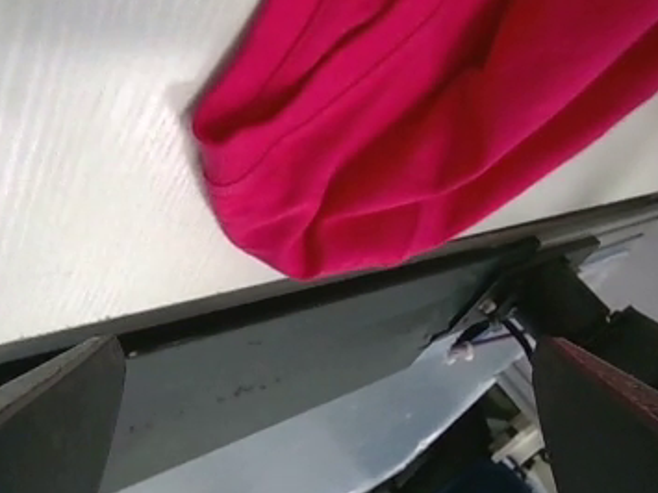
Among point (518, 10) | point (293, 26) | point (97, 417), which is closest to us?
point (97, 417)

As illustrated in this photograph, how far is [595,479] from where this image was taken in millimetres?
112

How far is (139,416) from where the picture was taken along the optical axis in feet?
1.066

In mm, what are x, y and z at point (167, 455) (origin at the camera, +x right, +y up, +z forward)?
(-88, -113, 385)

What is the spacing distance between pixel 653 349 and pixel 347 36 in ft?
1.403

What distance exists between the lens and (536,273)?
0.576 metres

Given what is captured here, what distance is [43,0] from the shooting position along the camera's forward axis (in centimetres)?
14.5

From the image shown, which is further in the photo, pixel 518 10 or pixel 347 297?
pixel 347 297

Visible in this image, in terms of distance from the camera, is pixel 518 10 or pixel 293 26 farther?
pixel 518 10

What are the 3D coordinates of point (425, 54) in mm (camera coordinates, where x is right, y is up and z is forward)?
(31, 63, 241)

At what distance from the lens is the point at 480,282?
0.524 m

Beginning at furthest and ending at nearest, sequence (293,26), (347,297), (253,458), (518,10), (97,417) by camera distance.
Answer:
1. (253,458)
2. (347,297)
3. (518,10)
4. (293,26)
5. (97,417)

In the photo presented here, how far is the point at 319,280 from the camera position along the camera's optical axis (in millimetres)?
360

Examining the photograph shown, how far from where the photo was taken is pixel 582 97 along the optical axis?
27.5 centimetres

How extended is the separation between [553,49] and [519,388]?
0.769m

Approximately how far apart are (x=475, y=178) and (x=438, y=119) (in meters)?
0.042

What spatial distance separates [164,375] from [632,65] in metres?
0.225

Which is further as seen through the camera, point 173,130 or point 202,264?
point 202,264

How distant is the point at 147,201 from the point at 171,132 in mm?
27

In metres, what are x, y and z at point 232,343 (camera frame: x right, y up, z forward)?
(-0.045, -0.045, 0.332)

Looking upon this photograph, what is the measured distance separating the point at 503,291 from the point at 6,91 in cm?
44.9

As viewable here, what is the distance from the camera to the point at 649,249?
84.3 centimetres

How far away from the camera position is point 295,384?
432 mm
